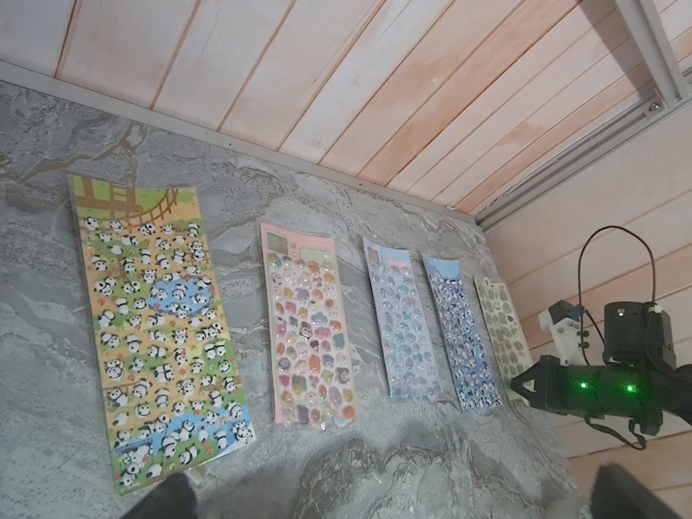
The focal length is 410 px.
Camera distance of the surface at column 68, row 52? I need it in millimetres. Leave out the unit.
373
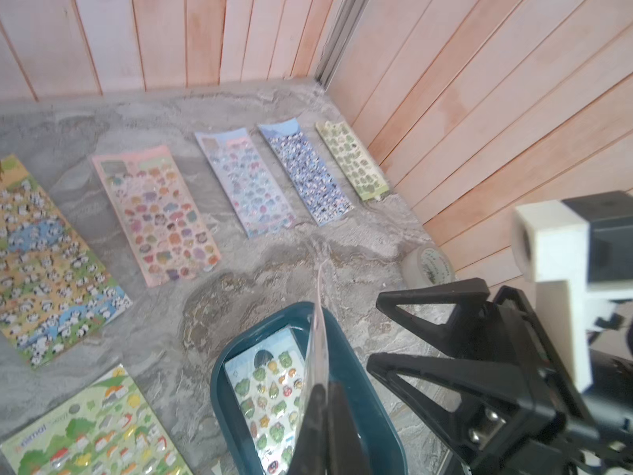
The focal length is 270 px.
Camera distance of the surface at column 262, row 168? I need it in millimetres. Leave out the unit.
469
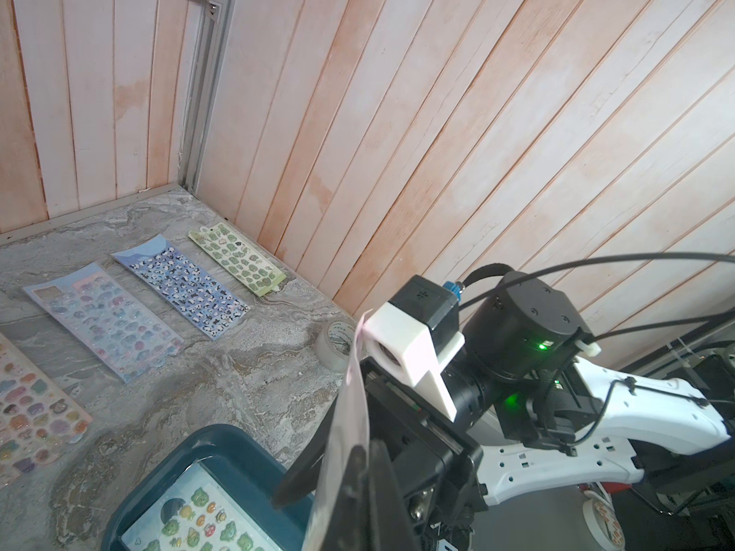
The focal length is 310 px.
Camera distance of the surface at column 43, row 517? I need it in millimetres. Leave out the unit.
309
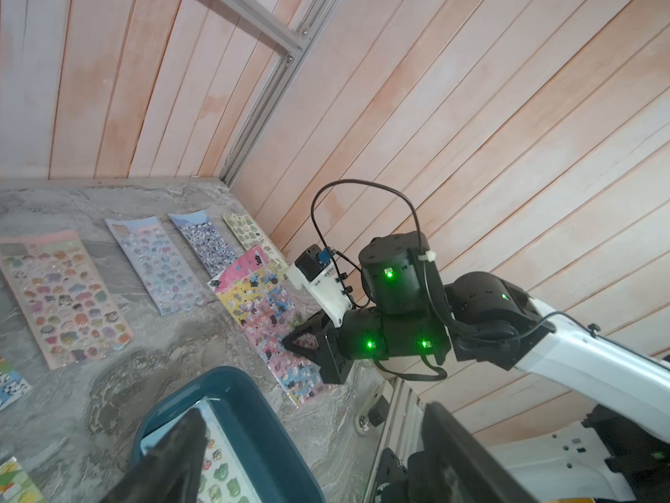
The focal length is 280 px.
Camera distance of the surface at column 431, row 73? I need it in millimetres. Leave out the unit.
605
